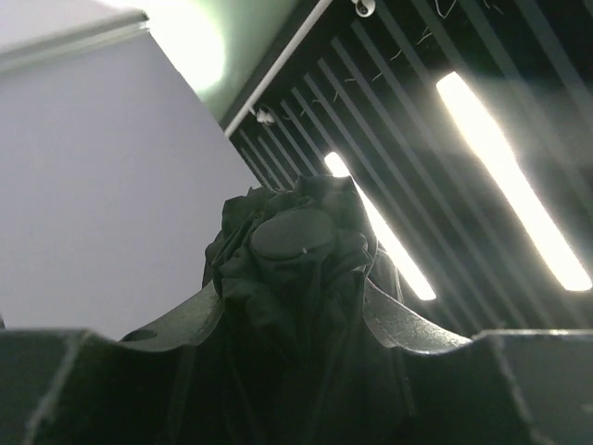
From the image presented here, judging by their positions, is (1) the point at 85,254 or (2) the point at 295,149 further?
(2) the point at 295,149

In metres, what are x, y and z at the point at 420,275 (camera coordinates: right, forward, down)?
(0.900, 2.700, 0.376)

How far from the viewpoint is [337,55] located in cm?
216.6

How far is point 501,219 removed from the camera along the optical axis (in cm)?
197.1

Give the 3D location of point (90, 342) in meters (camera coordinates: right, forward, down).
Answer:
(-0.022, 0.037, 0.012)

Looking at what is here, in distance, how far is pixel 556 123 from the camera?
150.8 centimetres

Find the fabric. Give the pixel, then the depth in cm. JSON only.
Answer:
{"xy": [296, 246], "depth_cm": 9.7}

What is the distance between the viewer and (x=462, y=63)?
1.64 m

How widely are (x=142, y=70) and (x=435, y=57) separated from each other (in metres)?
1.42

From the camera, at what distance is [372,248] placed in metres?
0.11

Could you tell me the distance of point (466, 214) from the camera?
83.15 inches

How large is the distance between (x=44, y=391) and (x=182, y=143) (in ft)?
3.05

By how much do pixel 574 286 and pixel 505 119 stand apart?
0.96 meters

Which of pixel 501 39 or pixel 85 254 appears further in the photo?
pixel 501 39

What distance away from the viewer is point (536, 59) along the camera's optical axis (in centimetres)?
143.7

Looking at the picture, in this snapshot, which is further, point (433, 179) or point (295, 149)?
point (295, 149)

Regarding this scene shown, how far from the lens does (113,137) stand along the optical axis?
808 millimetres

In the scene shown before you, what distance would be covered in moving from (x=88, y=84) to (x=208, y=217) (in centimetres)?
39.8
